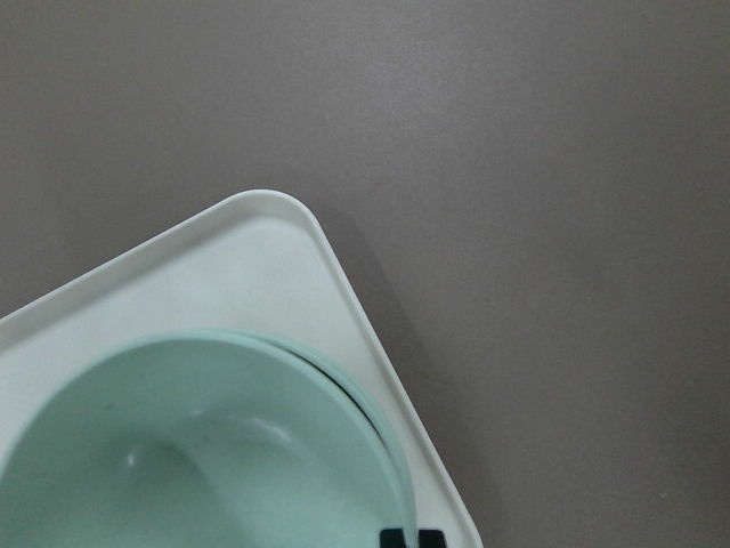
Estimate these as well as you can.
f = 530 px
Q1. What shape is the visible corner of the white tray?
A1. Rounded

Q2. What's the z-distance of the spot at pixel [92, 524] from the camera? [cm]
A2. 20.0 centimeters.

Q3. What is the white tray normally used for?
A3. Holding or carrying things

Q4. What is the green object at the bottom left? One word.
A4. Bowl

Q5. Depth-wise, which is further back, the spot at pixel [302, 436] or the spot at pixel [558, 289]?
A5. The spot at pixel [558, 289].

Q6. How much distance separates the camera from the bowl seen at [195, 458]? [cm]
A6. 22.1 centimeters.

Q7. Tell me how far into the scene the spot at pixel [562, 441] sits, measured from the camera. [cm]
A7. 23.9 centimeters.

